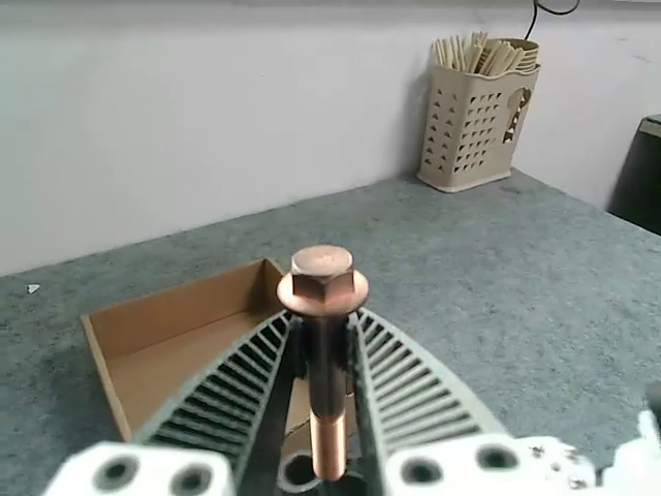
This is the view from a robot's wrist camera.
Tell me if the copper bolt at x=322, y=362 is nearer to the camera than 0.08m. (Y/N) N.
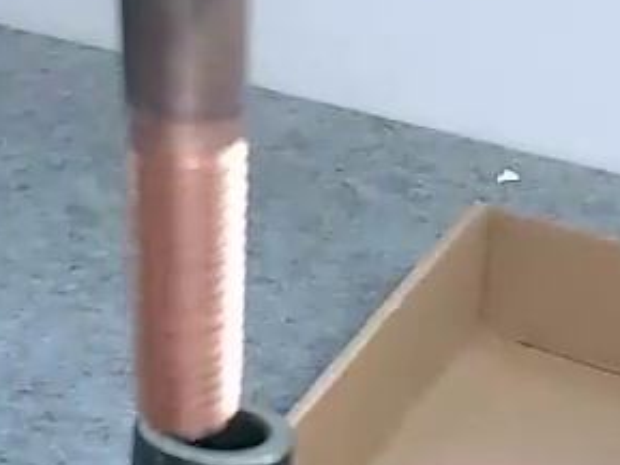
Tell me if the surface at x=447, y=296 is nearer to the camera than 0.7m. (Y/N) Y.
